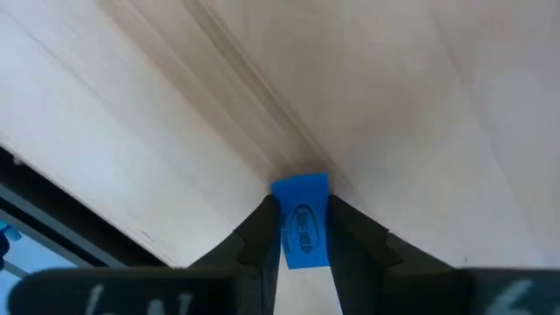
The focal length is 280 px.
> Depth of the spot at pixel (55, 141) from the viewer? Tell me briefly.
10.4 cm.
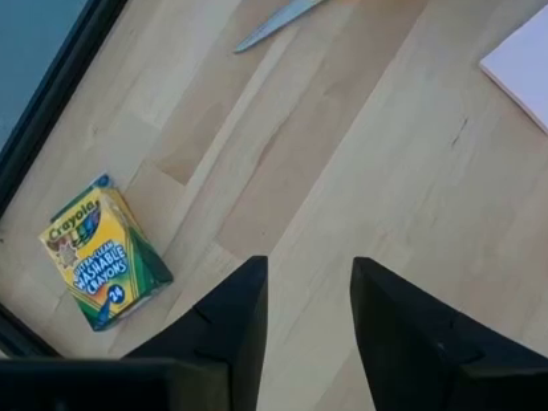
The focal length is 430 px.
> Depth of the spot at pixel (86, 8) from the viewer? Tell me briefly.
38.7 cm.
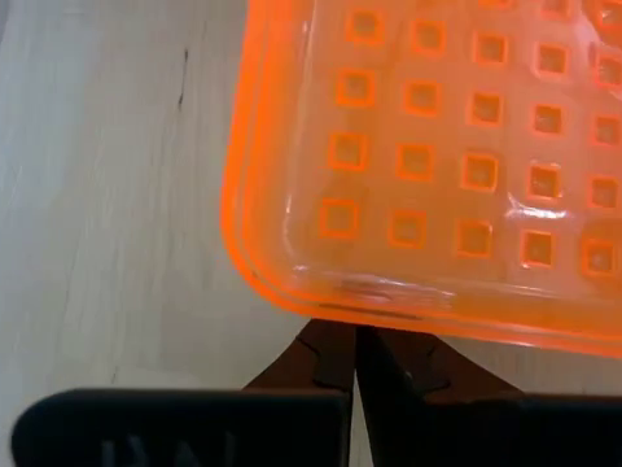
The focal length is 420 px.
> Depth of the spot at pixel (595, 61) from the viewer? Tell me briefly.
12.4 cm.
